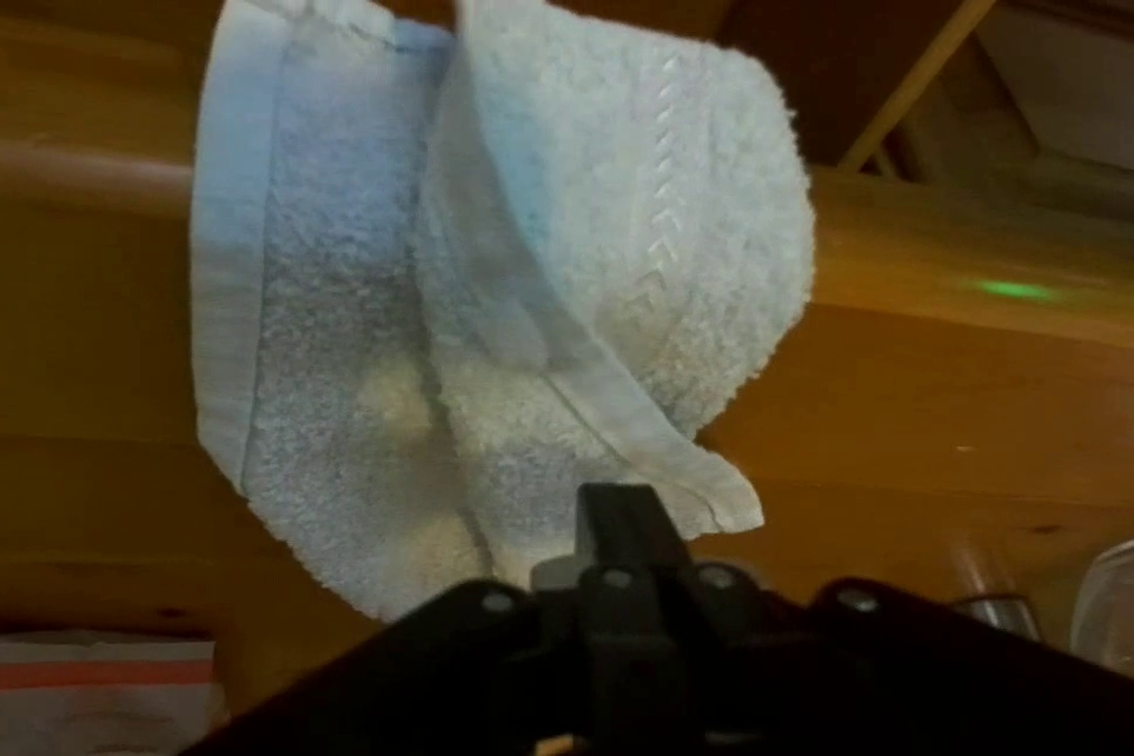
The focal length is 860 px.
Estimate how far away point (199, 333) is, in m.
0.168
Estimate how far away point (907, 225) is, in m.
0.206
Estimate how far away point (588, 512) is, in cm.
15.6
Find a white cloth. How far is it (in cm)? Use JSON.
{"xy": [609, 227], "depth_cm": 17.1}
